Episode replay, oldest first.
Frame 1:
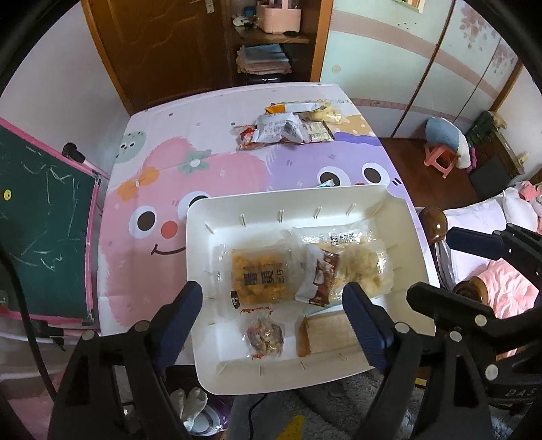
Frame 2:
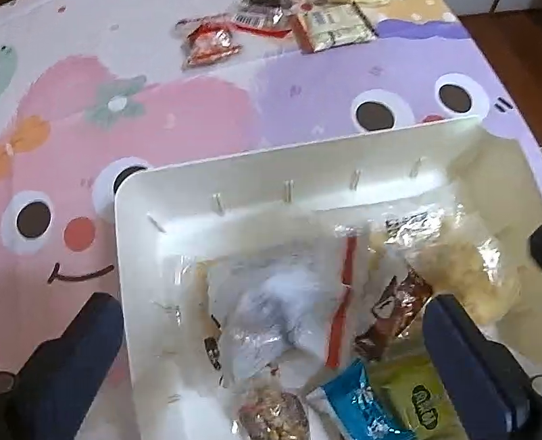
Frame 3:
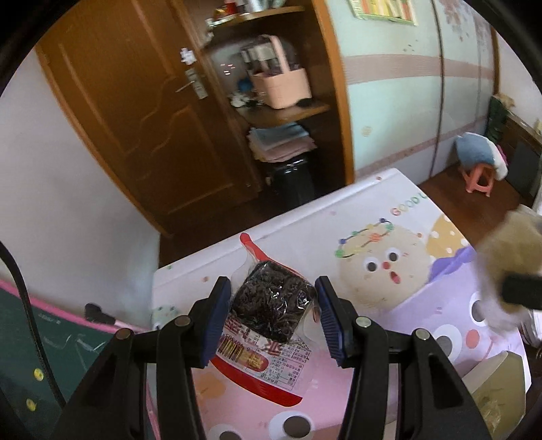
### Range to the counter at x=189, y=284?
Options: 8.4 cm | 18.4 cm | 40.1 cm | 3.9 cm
40.1 cm

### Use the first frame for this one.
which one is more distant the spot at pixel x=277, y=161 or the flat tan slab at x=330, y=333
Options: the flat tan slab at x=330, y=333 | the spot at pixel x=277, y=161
the spot at pixel x=277, y=161

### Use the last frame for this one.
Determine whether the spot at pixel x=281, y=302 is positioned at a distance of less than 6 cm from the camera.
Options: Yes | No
No

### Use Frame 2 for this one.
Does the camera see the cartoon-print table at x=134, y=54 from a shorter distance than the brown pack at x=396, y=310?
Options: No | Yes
No

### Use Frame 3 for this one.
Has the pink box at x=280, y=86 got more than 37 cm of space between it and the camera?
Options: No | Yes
Yes

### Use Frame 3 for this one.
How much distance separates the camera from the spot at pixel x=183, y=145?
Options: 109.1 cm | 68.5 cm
109.1 cm

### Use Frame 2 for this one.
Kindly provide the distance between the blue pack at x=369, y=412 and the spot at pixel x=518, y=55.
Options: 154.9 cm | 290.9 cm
154.9 cm

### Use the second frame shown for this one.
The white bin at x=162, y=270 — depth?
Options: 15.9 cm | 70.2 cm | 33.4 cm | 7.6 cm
33.4 cm

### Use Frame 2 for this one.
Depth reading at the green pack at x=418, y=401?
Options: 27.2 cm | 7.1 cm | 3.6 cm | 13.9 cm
27.2 cm

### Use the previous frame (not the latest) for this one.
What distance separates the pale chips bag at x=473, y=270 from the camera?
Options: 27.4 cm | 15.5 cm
27.4 cm

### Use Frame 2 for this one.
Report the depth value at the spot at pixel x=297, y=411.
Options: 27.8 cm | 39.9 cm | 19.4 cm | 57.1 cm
27.8 cm

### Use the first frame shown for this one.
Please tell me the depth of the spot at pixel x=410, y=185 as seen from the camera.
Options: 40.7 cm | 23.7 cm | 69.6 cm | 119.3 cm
119.3 cm

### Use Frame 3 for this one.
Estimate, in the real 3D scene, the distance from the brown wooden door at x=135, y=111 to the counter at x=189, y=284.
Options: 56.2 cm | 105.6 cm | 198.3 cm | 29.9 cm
105.6 cm

